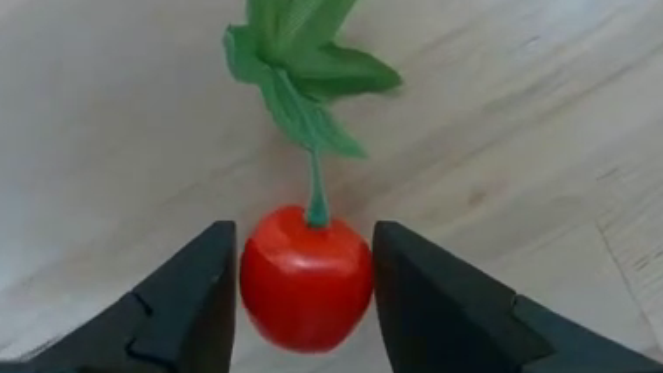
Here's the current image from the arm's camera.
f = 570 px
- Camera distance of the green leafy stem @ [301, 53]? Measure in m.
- Around 0.099 m
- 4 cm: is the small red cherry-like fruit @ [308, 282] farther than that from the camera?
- Yes
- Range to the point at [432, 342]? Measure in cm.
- Around 8.3 cm
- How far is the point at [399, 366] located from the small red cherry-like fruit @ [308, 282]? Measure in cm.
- Around 2.0 cm
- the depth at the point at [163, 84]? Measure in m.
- Around 0.105 m
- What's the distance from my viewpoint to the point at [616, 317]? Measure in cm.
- Around 12.4 cm
